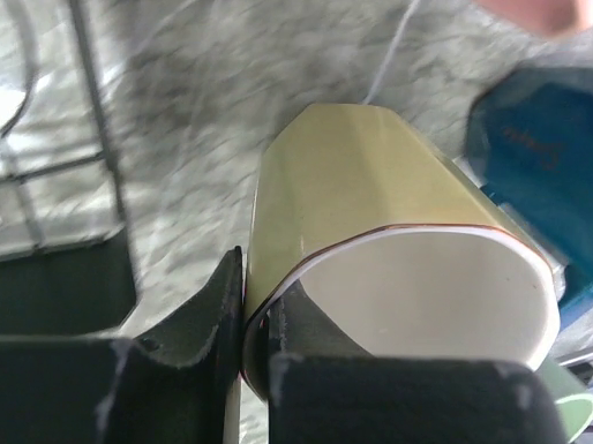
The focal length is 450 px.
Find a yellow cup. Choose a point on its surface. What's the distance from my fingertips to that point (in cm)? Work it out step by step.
Where the fingertips would meet: at (264, 264), depth ≈ 14.9 cm
Yellow cup: at (367, 218), depth ≈ 10.1 cm
Forward = object depth − fingertip depth = 10.1 − 14.9 = -4.8 cm
Right of the fingertips ≈ 2.5 cm
Down from the fingertips ≈ -1.6 cm
Total distance = √(forward² + right² + down²) = √((-4.8)² + 2.5² + (-1.6)²) = 5.6 cm
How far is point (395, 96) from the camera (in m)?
0.214
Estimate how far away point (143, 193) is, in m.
0.201
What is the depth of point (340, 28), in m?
0.188
